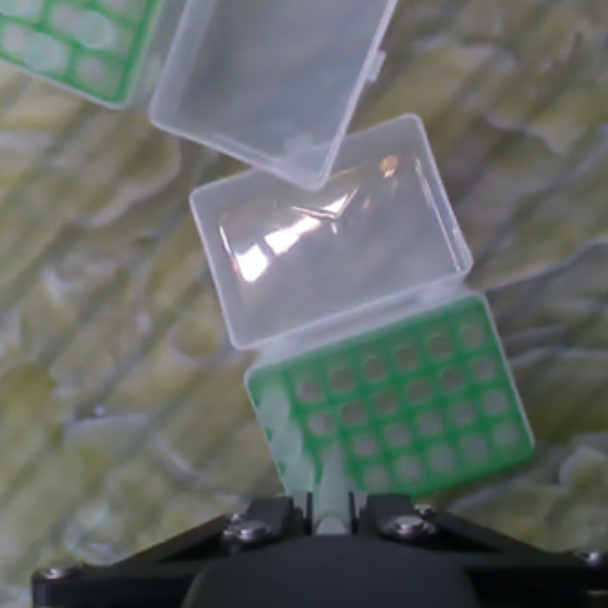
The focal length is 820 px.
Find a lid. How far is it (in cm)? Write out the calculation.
Position in the image: (325, 256)
Opposite edges: (216, 282), (447, 201)
Apparent span = √((447 − 216)² + (282 − 201)²) = 245 px
True span ≈ 15.3 cm
Depth = focal length × true span ÷ apparent span = 820 × 15.3 ÷ 245 = 51.2 cm
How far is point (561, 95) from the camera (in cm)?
50.5
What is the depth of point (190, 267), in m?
0.52
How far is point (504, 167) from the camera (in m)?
0.51
